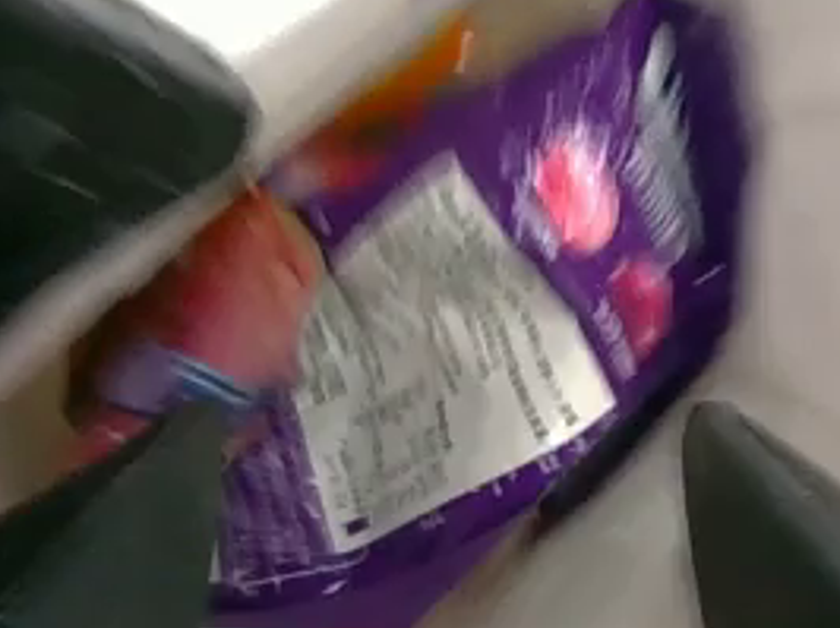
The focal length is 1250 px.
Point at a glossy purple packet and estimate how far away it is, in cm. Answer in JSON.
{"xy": [532, 285], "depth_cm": 21.4}
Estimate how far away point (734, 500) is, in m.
0.119
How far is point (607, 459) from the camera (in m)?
0.224
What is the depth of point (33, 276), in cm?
11.6
